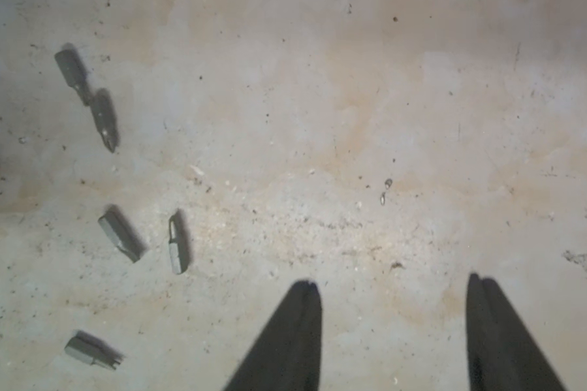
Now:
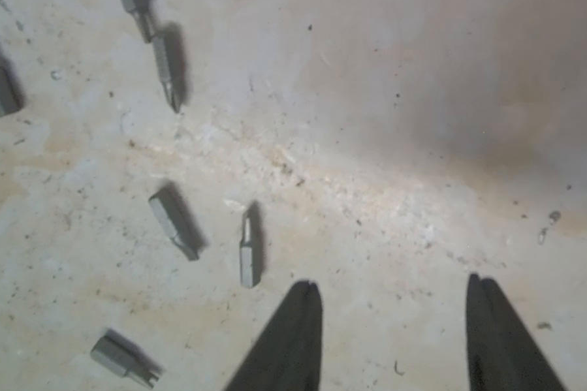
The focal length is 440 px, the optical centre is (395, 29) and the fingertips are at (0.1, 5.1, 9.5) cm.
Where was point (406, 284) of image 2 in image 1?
[294, 252]
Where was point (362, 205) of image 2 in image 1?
[254, 198]
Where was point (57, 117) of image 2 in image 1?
[25, 171]
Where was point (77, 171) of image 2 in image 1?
[43, 209]
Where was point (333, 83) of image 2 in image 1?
[222, 114]
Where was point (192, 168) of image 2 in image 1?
[129, 192]
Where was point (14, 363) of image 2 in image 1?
[5, 374]
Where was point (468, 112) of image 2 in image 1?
[317, 119]
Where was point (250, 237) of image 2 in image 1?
[175, 236]
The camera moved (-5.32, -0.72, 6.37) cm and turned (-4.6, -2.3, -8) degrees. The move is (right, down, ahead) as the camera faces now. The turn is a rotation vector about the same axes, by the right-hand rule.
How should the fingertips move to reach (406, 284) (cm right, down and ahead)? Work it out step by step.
Same point in image 1: (294, 252)
Lens distortion: small
Without the rotation = (294, 252) rotated by (4.6, 2.3, 8) degrees = (289, 193)
Shift in x = 289 - 406 = -117 px
Pixels from centre = 289 - 395 = -106 px
Depth = (focal length * move right - pixels from centre * move ahead) / shift = (440 * (-5.32) - (-106) * 6.37) / (-117) = (-2340.8 - (-675.22)) / (-117) = -1665.58 / (-117) = 14.2 cm
Right of the camera ~ 0.3 cm
Down from the camera ~ 7.7 cm
From the fingertips = (right, down, depth) - fingertips = (0.3, 7.7, 14.2) - (0.1, 5.1, 9.5) = (0.2, 2.6, 4.7) cm
Would the fingertips close on that exact spot? no
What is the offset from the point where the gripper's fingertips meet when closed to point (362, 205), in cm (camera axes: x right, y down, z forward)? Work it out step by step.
Same point in image 1: (254, 198)
Lens distortion: small
Without the rotation = (254, 198) rotated by (4.6, 2.3, 8) degrees = (258, 138)
Shift in x = 258 - 362 = -104 px
Pixels from centre = 258 - 395 = -137 px
Depth = (focal length * move right - pixels from centre * move ahead) / shift = (440 * (-5.32) - (-137) * 6.37) / (-104) = (-2340.8 - (-872.69)) / (-104) = -1468.11 / (-104) = 14.1 cm
Right of the camera ~ -1.1 cm
Down from the camera ~ 5.2 cm
From the fingertips = (right, down, depth) - fingertips = (-1.1, 5.2, 14.1) - (0.1, 5.1, 9.5) = (-1.2, 0.1, 4.6) cm
Would the fingertips close on that exact spot? no
